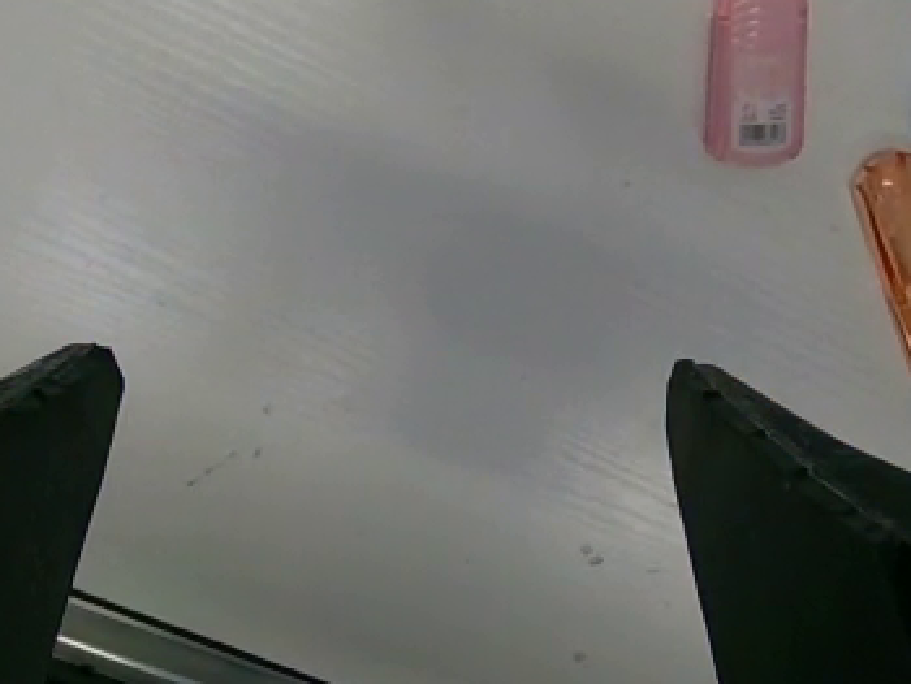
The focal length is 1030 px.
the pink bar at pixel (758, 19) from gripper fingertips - 18 centimeters
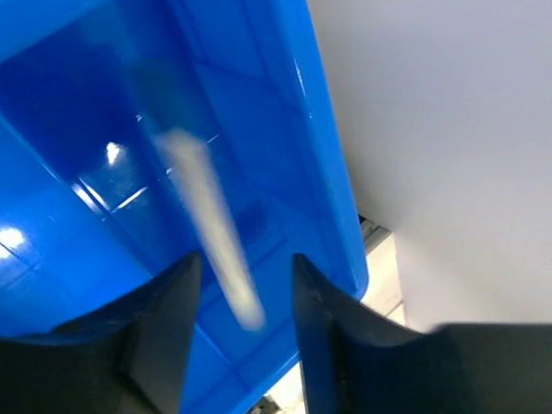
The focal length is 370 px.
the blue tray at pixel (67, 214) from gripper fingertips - 9 centimeters
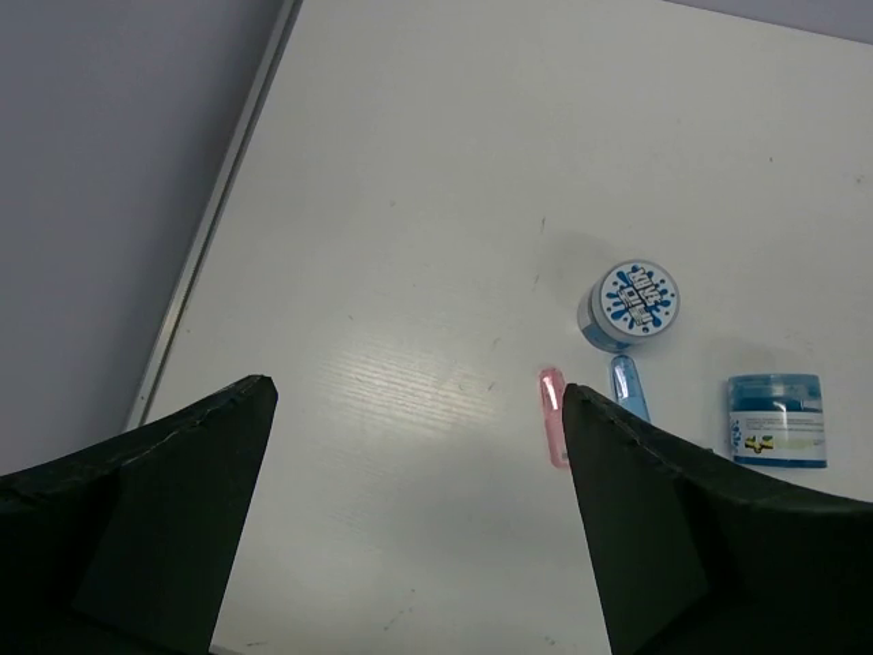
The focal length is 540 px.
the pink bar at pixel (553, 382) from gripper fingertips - 34 centimeters
